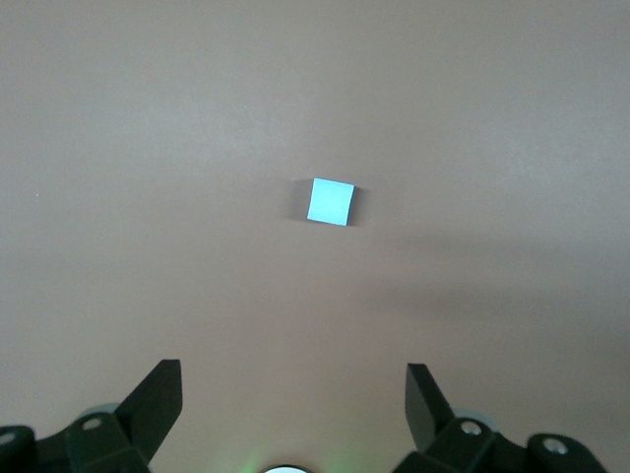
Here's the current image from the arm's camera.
Input: Find the depth of the blue block.
a. 109.3 cm
b. 55.7 cm
c. 214.6 cm
Output: b. 55.7 cm
Input: how about the blue block, up or down from the gripper axis in the gripper cam?
a. down
b. up
Output: b. up
Input: To get my fingers lined up with the blue block, which way and how far do I move sideways?
a. 2.9 cm left
b. 2.9 cm right
Output: b. 2.9 cm right
